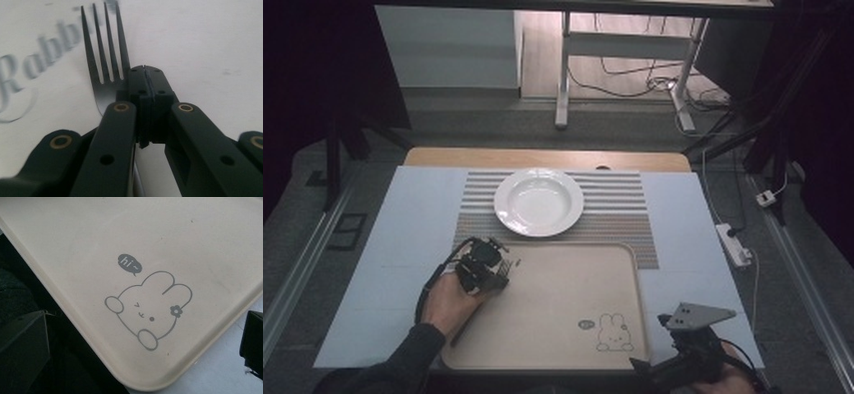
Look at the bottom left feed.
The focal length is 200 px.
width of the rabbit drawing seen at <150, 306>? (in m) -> around 0.068 metres
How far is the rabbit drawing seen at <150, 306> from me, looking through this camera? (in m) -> around 0.187 metres
